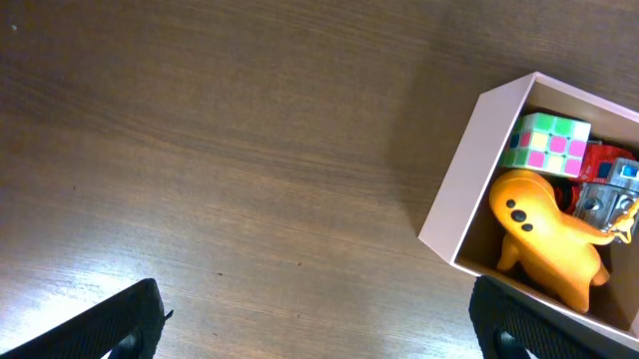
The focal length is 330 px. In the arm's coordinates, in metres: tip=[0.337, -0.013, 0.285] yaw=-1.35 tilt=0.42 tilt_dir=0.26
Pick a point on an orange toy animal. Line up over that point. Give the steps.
Orange toy animal: at (551, 238)
Where the gripper would land: (324, 199)
Offset right in the picture ≈ 0.229 m
Offset up in the picture ≈ -0.030 m
Picture right, in the arm's axes = (cos(yaw), sin(yaw)) = (cos(-1.35), sin(-1.35)) = (0.219, -0.976)
Picture up, in the arm's axes = (-sin(yaw), cos(yaw)) = (0.976, 0.219)
Move = offset right · picture right + offset up · picture up = 0.229 · (0.219, -0.976) + (-0.030) · (0.976, 0.219) = (0.021, -0.230) m
New position = tip + move = (0.337, -0.013) + (0.021, -0.230) = (0.358, -0.243) m
Length of the move = √(0.021² + (-0.230)²) = 0.231 m
Lined up to begin with (within 0.02 m)? 0.231 ≥ 0.02, so no
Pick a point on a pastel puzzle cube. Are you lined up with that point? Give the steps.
Pastel puzzle cube: at (549, 138)
Where the gripper would land: (324, 199)
Offset right in the picture ≈ 0.228 m
Offset up in the picture ≈ 0.072 m
Picture right, in the arm's axes = (cos(yaw), sin(yaw)) = (cos(-1.35), sin(-1.35)) = (0.219, -0.976)
Picture up, in the arm's axes = (-sin(yaw), cos(yaw)) = (0.976, 0.219)
Move = offset right · picture right + offset up · picture up = 0.228 · (0.219, -0.976) + 0.072 · (0.976, 0.219) = (0.120, -0.207) m
New position = tip + move = (0.337, -0.013) + (0.120, -0.207) = (0.457, -0.220) m
Length of the move = √(0.120² + (-0.207)²) = 0.239 m
Lined up (within 0.02 m)? 0.239 ≥ 0.02, so no
